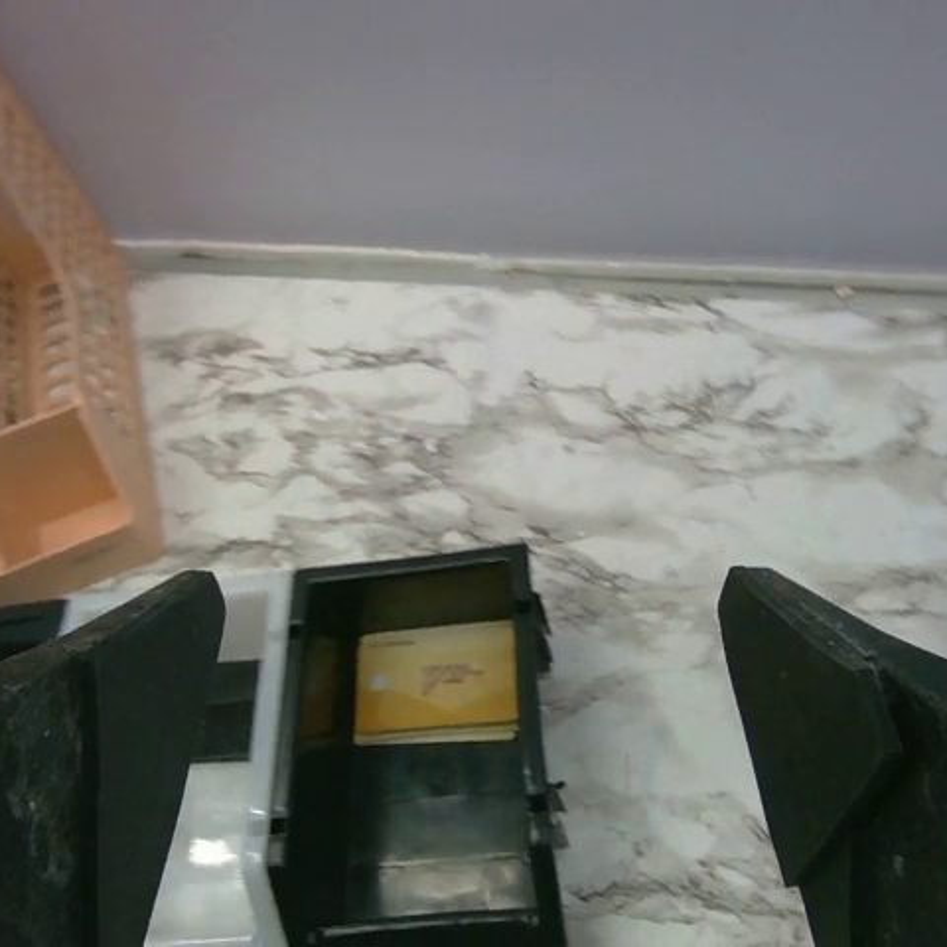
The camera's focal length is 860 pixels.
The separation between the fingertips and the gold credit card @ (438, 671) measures 0.32 m.
